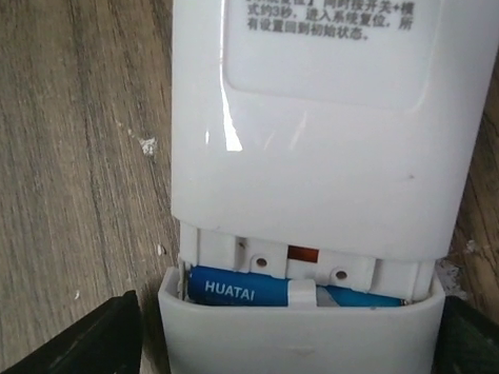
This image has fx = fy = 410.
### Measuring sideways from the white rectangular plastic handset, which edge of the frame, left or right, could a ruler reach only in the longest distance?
Left

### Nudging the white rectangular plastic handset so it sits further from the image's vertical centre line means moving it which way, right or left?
Right

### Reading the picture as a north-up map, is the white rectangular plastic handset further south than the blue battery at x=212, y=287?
No

